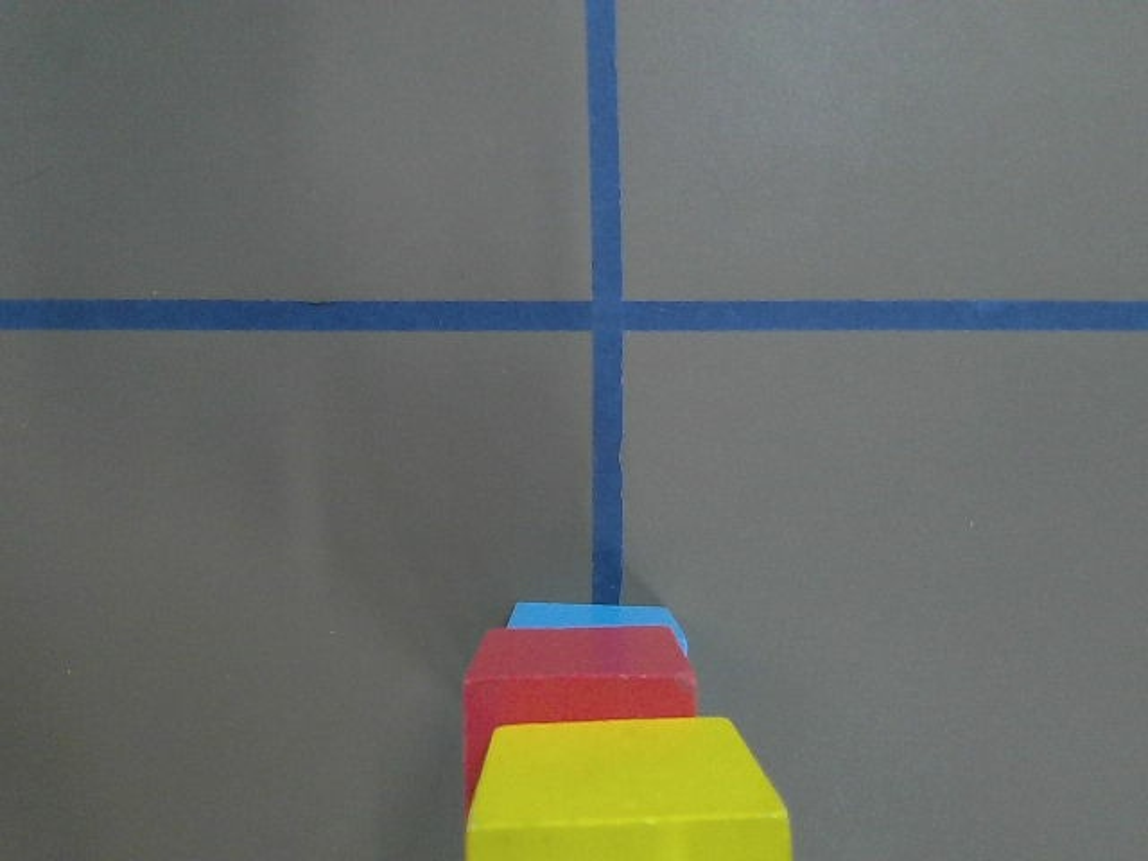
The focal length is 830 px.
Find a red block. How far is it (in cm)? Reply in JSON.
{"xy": [531, 673], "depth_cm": 18.0}
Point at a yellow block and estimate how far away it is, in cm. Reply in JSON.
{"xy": [668, 788], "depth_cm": 14.3}
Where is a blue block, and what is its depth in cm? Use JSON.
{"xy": [531, 614], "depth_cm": 26.3}
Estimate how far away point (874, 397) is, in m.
0.27
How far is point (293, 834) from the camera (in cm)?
27.0
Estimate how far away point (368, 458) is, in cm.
27.2
